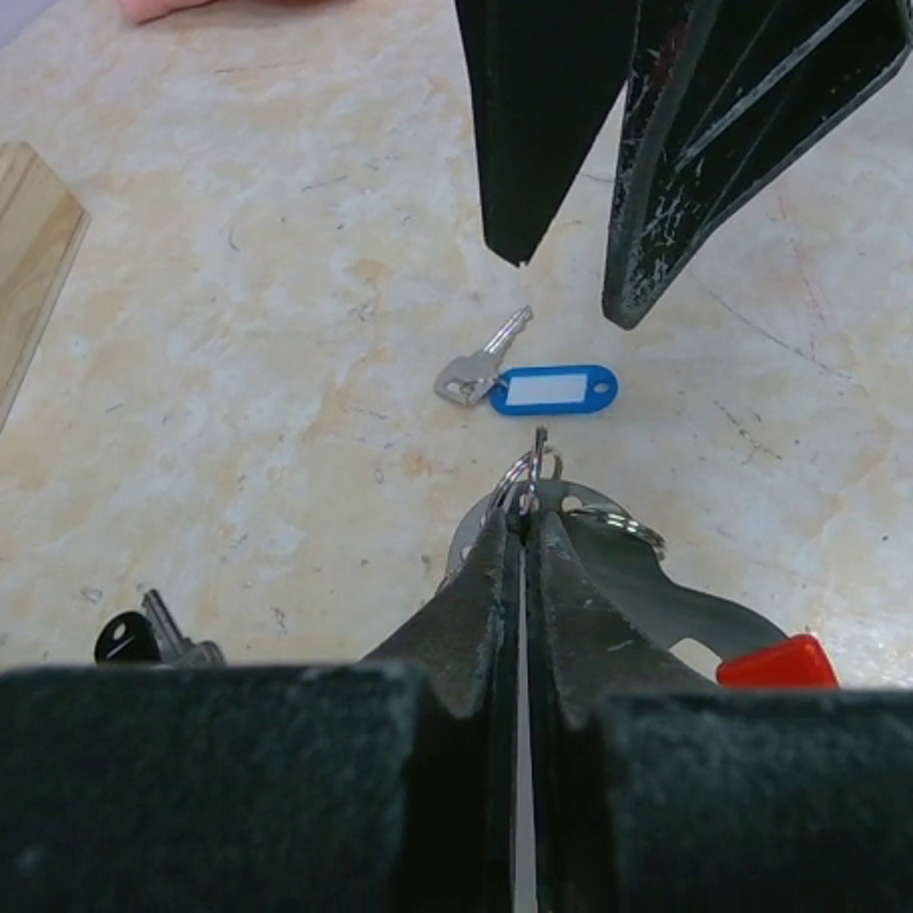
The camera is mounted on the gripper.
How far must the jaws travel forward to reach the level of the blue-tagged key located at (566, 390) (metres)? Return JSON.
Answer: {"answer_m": 0.120}
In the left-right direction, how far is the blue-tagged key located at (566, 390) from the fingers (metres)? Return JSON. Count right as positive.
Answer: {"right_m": 0.015}
